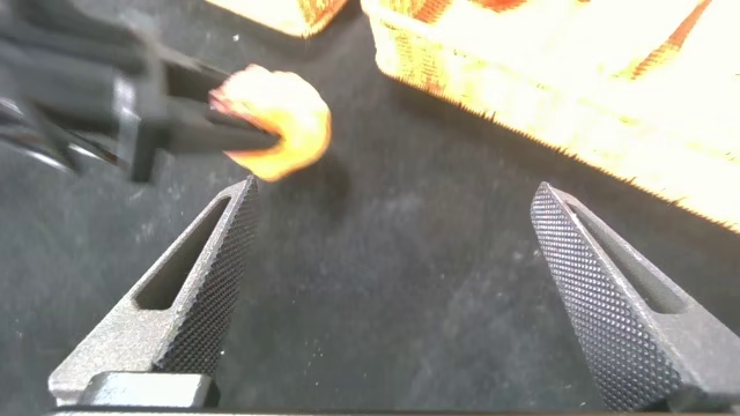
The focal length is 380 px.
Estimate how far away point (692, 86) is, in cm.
28.1
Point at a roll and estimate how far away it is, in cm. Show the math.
Location: (278, 121)
Endpoints: (245, 68), (296, 170)
Span in the image = sqrt((296 - 245)^2 + (170 - 68)^2) = 114 px
Actual span ≈ 7.6 cm
Distance from the camera = focal length * actual span / span in the image = 380 * 7.6 / 114 = 25.3 cm
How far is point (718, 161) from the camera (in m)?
0.21
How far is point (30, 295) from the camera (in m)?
0.34
